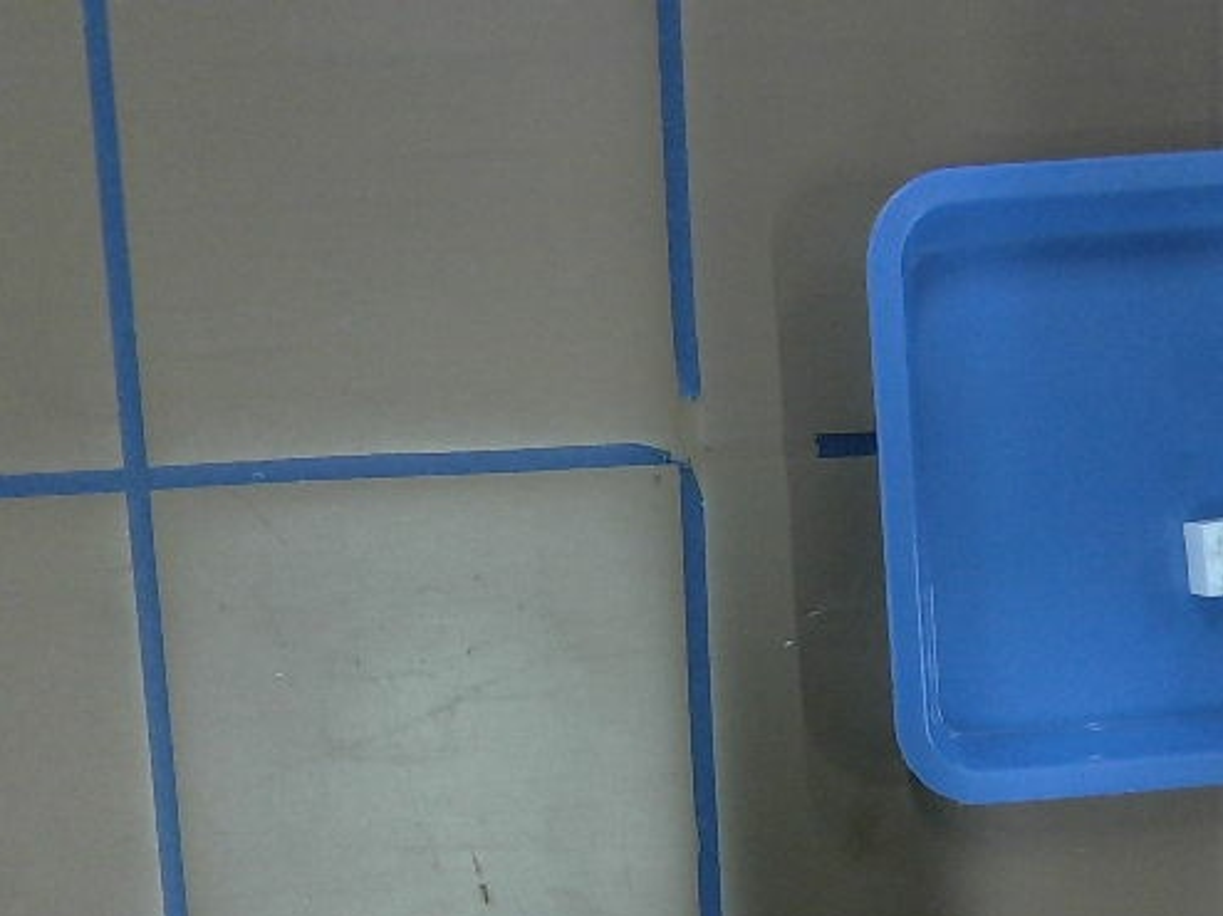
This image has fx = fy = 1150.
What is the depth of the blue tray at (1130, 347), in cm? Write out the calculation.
Actual span ~ 26.4 cm
Edges: (1180, 154), (1217, 782)
Span in pixels = sqrt((1217 - 1180)**2 + (782 - 154)**2) = 629 px
Distance from the camera = focal length * actual span / span in pixels = 1150 * 26.4 / 629 = 48.3 cm
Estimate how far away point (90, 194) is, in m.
0.486
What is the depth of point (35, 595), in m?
0.502
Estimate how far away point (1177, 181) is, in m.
0.469
